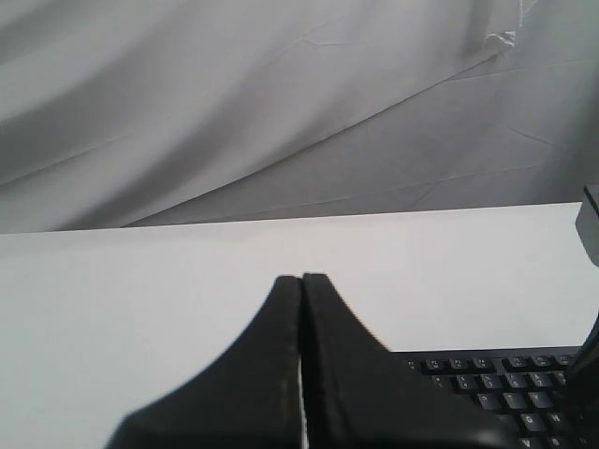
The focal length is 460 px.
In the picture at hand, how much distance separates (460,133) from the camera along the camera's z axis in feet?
2.311

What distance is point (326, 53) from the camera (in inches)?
25.32

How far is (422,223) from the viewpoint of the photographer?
0.434 metres

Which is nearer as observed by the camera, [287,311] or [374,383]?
[374,383]

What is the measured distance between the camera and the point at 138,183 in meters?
0.757

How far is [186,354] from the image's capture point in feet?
1.113

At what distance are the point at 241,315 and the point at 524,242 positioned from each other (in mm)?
245

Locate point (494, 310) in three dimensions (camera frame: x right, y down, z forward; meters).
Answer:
(0.141, 0.076, 0.334)

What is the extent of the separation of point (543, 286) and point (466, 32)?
1.345 feet

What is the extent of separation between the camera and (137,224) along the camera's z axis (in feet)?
2.605

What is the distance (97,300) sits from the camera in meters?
0.401

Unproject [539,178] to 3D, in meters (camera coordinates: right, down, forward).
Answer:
(0.383, -0.041, 0.736)

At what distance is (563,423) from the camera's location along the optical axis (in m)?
0.240

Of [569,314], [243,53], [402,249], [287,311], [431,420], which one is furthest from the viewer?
[243,53]

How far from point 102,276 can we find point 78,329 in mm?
64

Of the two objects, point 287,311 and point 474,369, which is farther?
point 474,369

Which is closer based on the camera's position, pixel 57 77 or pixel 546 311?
pixel 546 311

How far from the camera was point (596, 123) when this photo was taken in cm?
69.1

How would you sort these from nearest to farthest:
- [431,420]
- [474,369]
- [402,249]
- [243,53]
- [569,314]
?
[431,420] < [474,369] < [569,314] < [402,249] < [243,53]

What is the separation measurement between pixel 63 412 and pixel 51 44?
533mm

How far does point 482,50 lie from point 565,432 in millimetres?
538

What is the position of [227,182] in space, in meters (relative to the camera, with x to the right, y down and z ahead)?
(-0.114, -0.034, 0.753)

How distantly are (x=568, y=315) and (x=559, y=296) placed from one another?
2.0 centimetres
